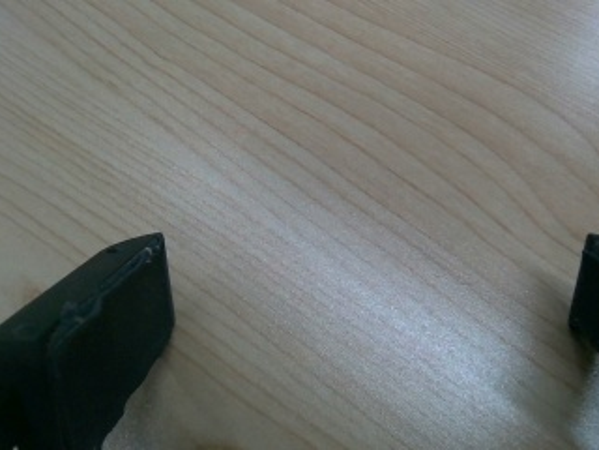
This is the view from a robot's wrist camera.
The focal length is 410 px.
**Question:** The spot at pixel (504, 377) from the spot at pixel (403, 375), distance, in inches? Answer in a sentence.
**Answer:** As the crow flies, the spot at pixel (504, 377) to the spot at pixel (403, 375) is 0.9 inches.

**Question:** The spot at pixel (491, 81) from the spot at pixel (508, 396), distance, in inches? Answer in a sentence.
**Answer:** As the crow flies, the spot at pixel (491, 81) to the spot at pixel (508, 396) is 3.7 inches.

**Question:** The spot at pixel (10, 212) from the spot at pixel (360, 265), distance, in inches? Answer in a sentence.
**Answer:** As the crow flies, the spot at pixel (10, 212) to the spot at pixel (360, 265) is 3.8 inches.

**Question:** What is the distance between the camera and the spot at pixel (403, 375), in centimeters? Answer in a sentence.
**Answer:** The spot at pixel (403, 375) appears at a camera distance of 9.0 centimeters.

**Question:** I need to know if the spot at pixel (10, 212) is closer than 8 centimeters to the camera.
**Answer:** no

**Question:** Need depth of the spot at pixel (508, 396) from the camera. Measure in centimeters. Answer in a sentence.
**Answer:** Looking through the camera, the spot at pixel (508, 396) is about 8.6 centimeters away.

